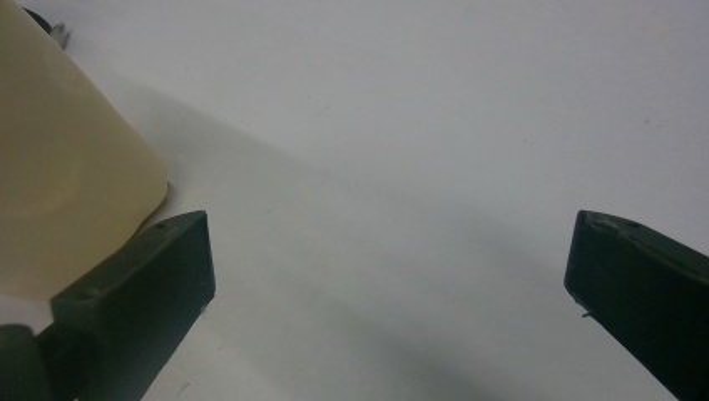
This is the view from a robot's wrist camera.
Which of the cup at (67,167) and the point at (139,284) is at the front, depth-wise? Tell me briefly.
It's the point at (139,284).
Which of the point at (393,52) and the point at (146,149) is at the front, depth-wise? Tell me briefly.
It's the point at (146,149).
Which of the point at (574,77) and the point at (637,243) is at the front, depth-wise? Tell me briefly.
It's the point at (637,243).
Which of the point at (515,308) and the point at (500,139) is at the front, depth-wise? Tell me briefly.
It's the point at (515,308).
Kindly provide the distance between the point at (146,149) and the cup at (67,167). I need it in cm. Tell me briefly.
4.2 cm
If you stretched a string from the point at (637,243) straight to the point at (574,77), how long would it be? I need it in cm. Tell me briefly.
Estimated: 16.6 cm.
